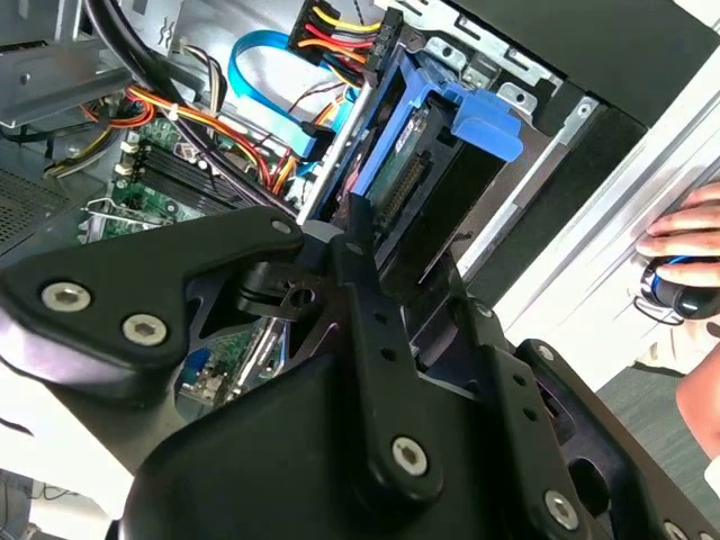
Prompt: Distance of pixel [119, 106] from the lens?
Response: Its depth is about 0.314 metres.

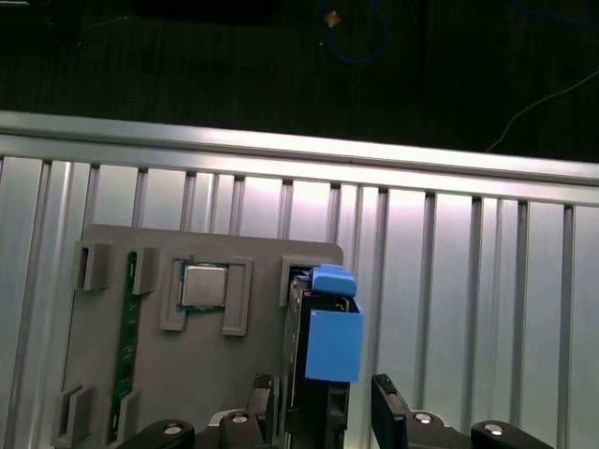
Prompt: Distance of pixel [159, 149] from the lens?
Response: Its depth is about 0.302 metres.

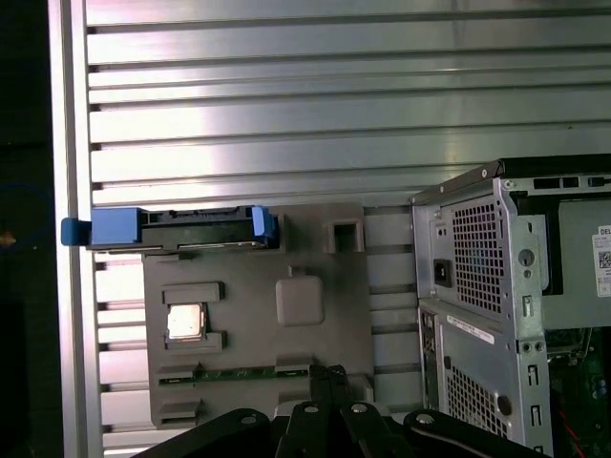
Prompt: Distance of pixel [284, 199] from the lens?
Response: Its depth is about 0.378 metres.

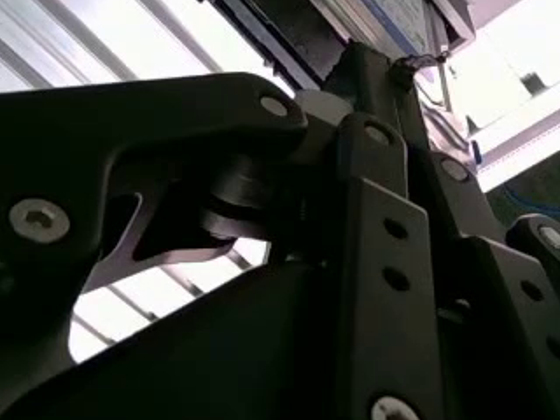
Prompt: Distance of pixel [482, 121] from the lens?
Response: Its depth is about 0.351 metres.

